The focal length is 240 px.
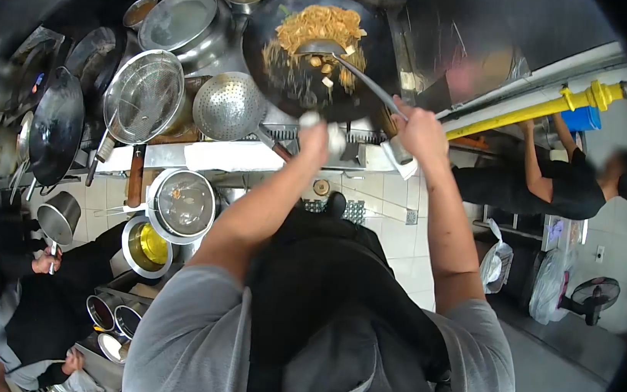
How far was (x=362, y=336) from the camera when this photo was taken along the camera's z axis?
21.7cm

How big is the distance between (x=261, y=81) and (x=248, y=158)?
238 mm

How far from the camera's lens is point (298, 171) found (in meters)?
0.471

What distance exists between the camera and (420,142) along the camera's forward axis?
36.3 cm

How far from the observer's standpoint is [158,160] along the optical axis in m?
0.635

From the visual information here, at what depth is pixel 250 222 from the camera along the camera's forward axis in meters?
0.391

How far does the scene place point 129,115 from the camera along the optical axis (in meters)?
0.495

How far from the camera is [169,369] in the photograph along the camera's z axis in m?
0.127

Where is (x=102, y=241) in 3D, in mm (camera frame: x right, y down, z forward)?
(-1096, 229, 842)

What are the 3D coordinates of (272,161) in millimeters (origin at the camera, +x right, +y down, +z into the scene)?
(-127, -108, 717)

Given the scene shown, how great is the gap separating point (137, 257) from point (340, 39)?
1090 millimetres

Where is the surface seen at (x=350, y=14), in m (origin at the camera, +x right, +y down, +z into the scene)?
(0.109, -0.482, 0.483)

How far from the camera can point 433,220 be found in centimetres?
39.8

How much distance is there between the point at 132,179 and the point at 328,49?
0.590 metres

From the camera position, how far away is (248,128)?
70.1 centimetres

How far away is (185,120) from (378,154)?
1.992 ft

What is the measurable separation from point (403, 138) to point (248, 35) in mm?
521
